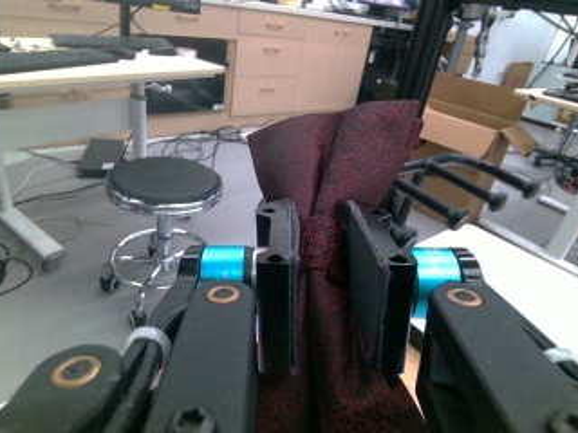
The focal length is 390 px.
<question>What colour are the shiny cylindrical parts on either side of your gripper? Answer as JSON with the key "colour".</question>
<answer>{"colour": "blue"}</answer>
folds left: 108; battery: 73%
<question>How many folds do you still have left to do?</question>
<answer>I have 108 folds left to do.</answer>
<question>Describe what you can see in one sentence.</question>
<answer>My gripper is holding a piece of dark red patterned fabric in a room with desks, wooden cabinets, a round stool and cardboard boxes.</answer>
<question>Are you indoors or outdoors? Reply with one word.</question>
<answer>Indoors</answer>
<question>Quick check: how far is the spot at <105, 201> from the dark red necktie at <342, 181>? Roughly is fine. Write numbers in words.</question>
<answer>one hundred eighty-four centimetres</answer>
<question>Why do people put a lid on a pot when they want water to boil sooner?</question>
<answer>The lid keeps heat and steam in, so the water heats up faster.</answer>
